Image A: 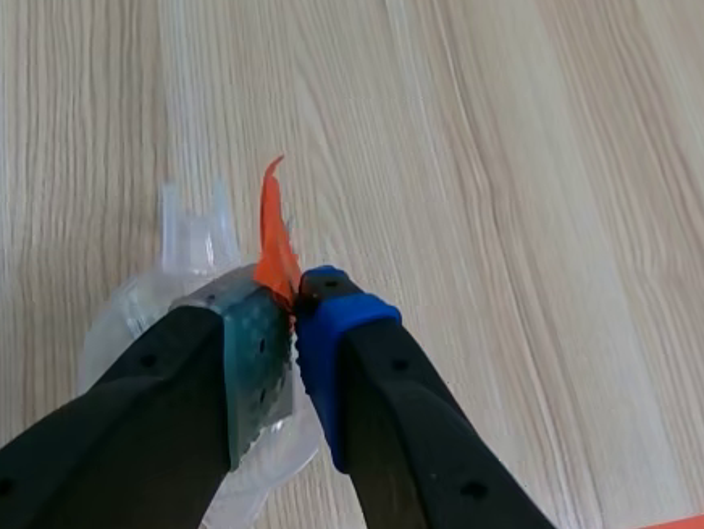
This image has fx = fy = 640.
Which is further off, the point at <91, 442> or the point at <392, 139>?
The point at <392, 139> is the more distant one.
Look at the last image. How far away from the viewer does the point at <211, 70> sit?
That's 37.1 cm.
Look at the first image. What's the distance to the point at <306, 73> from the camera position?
Looks like 38.2 cm.
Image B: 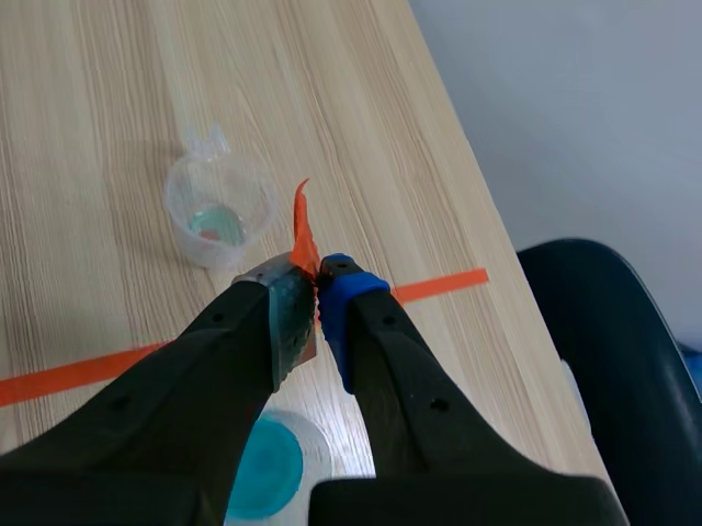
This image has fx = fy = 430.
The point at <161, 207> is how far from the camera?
It's 42.8 cm away.
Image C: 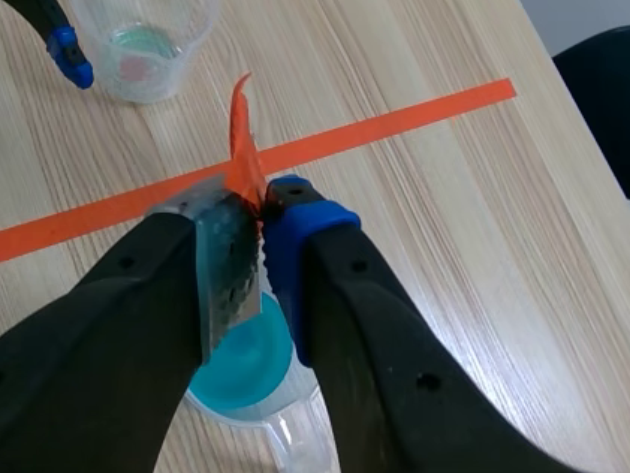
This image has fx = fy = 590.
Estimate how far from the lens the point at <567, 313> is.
I'd say 50.5 cm.
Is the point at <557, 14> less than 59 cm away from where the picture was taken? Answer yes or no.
No.
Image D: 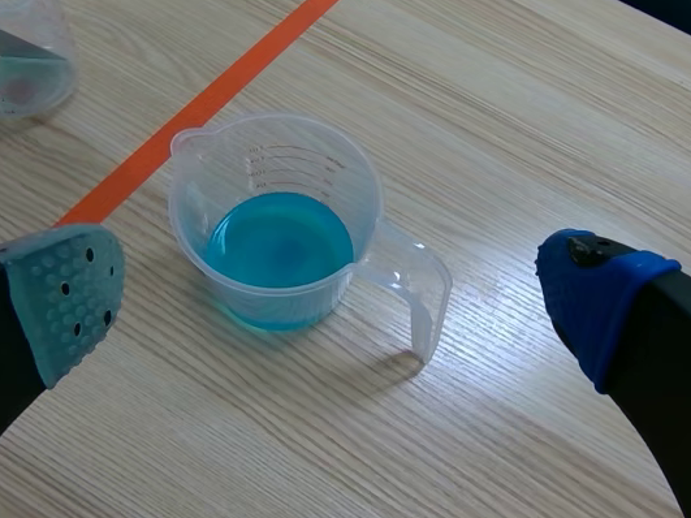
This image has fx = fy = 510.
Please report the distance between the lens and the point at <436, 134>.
Roughly 36.1 cm.
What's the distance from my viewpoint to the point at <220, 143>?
I'd say 24.0 cm.
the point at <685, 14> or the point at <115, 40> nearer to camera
The point at <115, 40> sits closer.
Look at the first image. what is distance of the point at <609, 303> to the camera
The depth is 36.7 cm.
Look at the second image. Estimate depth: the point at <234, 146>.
I'd estimate 48.2 cm.
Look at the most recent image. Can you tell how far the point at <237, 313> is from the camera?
It's roughly 27.8 cm from the lens.
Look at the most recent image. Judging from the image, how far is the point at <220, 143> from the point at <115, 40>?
Around 19.8 cm.
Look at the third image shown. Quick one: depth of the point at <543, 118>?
Depth: 54.9 cm.
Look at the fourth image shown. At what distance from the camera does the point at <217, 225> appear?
Depth: 26.4 cm.
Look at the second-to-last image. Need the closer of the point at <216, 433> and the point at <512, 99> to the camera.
Going with the point at <216, 433>.
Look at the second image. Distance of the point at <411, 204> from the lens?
55.1 cm or so.
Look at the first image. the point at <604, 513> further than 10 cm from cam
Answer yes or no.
Yes.
